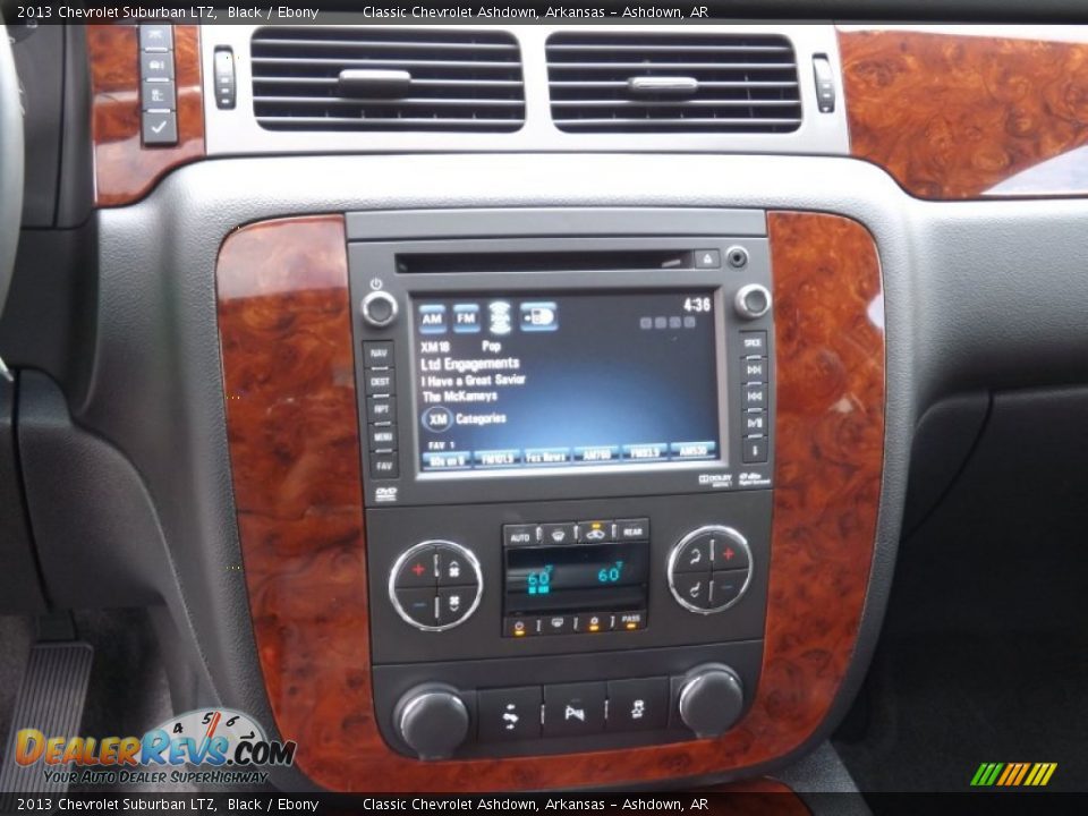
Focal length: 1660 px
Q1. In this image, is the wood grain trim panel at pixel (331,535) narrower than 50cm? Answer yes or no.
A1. yes

